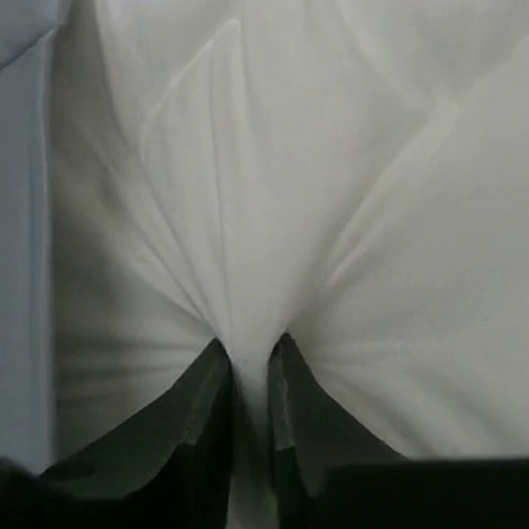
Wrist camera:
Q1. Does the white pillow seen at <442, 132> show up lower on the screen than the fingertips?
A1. No.

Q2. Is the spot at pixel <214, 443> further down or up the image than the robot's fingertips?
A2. The spot at pixel <214, 443> is further down in the image.

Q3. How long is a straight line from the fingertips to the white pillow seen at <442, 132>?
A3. Something like 6.8 centimeters.

